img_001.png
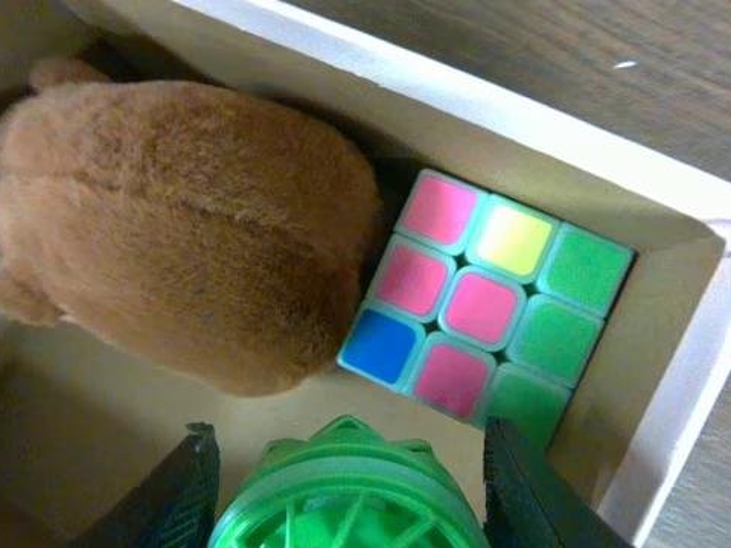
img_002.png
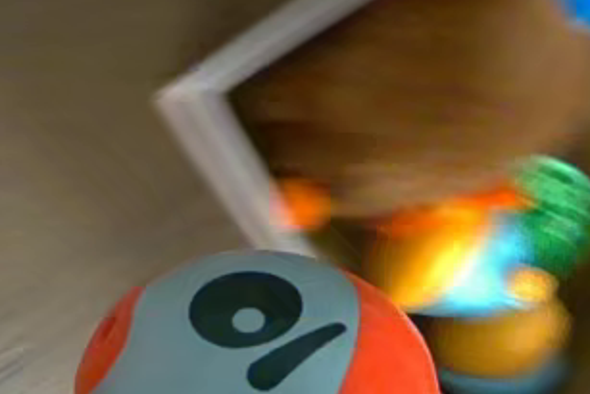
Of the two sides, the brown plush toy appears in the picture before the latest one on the left.
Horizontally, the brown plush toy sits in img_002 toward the right.
